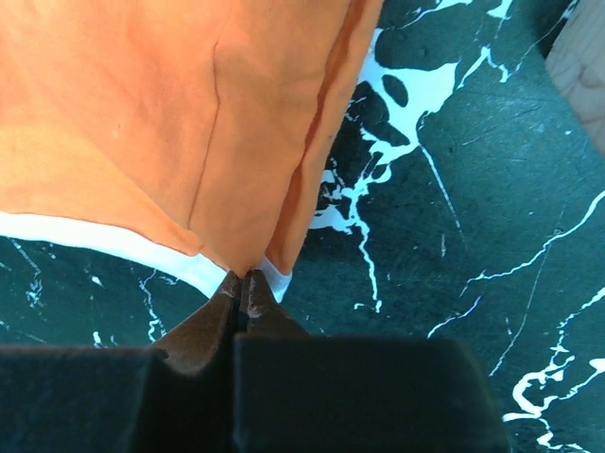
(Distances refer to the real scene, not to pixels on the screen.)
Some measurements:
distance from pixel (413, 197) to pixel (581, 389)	0.109 metres
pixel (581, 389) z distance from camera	0.167 metres
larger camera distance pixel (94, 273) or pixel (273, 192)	Pixel (94, 273)
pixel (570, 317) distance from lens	0.147 metres
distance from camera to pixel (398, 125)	0.119 metres
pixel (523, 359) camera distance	0.165 metres
